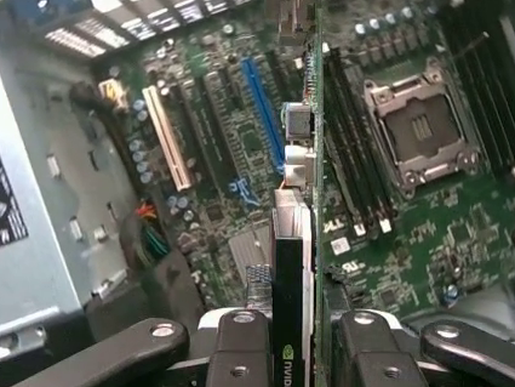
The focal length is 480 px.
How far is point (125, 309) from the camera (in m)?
0.263
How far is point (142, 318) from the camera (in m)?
0.271
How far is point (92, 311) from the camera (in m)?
0.247
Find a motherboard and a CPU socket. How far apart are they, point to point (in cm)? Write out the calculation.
Motherboard: at (445, 201), depth ≈ 39.0 cm
CPU socket: at (421, 134), depth ≈ 38.9 cm
Offset in the image plane ≈ 5.9 cm
Depth offset = 39.0 − 38.9 = 0.1 cm
Straight-line distance = √(offset in the image plane² + depth offset²) = √(5.9² + 0.1²) = 5.9 cm
